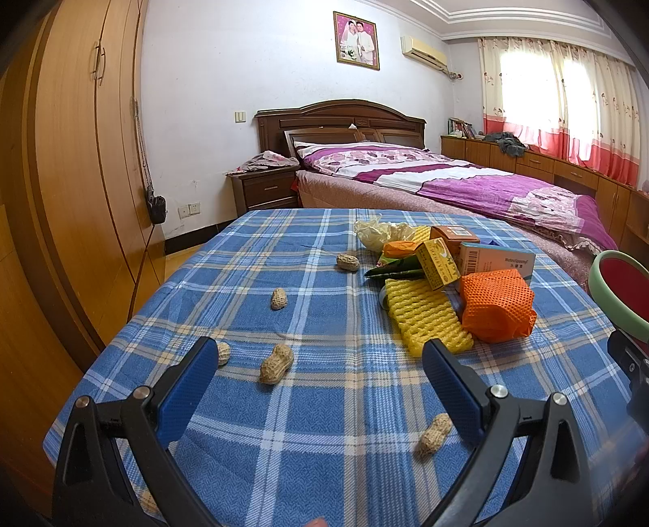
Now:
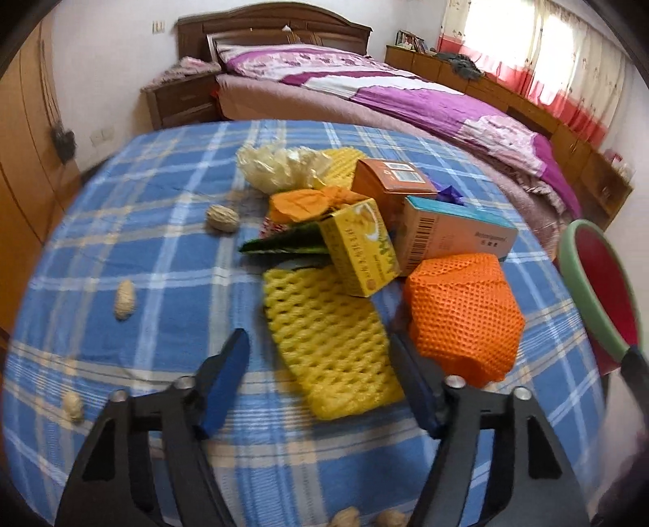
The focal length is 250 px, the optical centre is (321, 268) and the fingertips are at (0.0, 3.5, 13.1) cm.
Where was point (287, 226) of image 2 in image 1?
[395, 258]
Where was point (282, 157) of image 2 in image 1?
[386, 225]
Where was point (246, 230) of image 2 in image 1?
[364, 270]
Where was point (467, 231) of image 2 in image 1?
[500, 258]
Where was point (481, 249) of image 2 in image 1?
[510, 268]
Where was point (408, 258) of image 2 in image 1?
[465, 273]
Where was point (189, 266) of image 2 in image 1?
[327, 285]
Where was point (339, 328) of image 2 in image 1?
[427, 307]
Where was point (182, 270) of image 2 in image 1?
[323, 287]
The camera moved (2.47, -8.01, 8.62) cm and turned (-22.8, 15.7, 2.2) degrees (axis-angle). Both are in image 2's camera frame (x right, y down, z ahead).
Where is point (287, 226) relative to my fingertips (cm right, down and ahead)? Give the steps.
Same point in image 1: (395, 258)
Lens distortion: small
With the camera's turn undone = (395, 258) rotated by (22.8, -15.7, -2.2) degrees = (325, 151)
Parallax in y = 151 − 226 = -75 px
Pixels from centre = 151 − 268 = -117 px
Depth = (focal length × move down − pixels from centre × move ahead) / parallax = (250 × (-8.01) − (-117) × 8.62) / (-75) = (-2002.5 − (-1008.54)) / (-75) = -993.96 / (-75) = 13.3 cm
Right of the camera = (x − centre x) × depth / focal length = (287 − 321) × 13.3 / 250 = -1.8 cm
Down from the camera = (y − centre y) × depth / focal length = (226 − 268) × 13.3 / 250 = -2.2 cm
Offset = (right, down, depth) − fingertips = (-1.8, -2.2, 13.3) − (0.0, 3.5, 13.1) = (-1.8, -5.7, 0.2) cm
If I closed now, would that point be between the fingertips? no
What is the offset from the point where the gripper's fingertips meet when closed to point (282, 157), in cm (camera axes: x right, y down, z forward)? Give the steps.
Same point in image 1: (386, 225)
Lens distortion: too large to triangulate
Depth by eye ≈ 16.8 cm
Right of the camera ≈ -2.8 cm
Down from the camera ≈ -8.1 cm
Offset = (right, down, depth) − fingertips = (-2.8, -8.1, 16.8) − (0.0, 3.5, 13.1) = (-2.8, -11.6, 3.7) cm
If I closed now, would that point be between the fingertips? no
